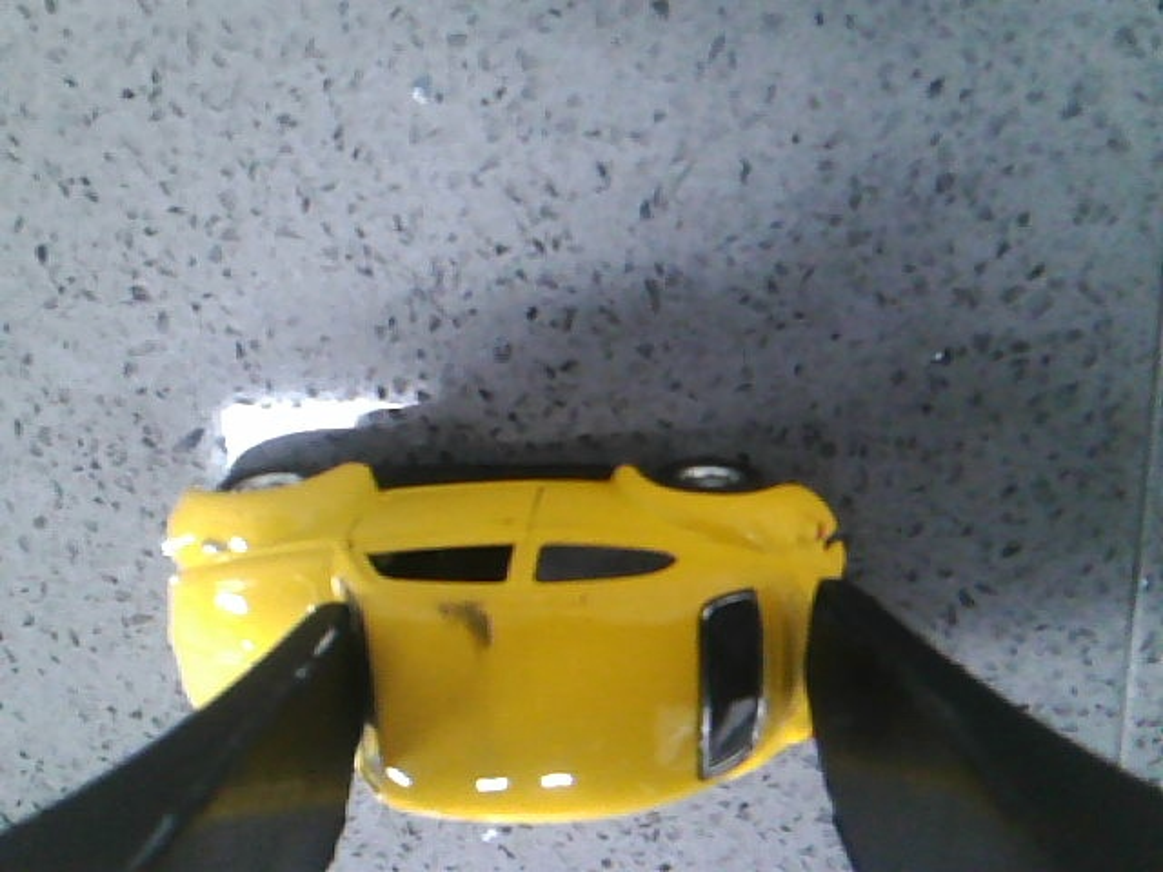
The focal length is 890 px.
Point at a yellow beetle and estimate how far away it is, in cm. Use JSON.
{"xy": [587, 634], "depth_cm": 10.8}
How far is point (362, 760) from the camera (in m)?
0.111
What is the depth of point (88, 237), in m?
0.141
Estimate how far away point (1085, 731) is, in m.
0.151
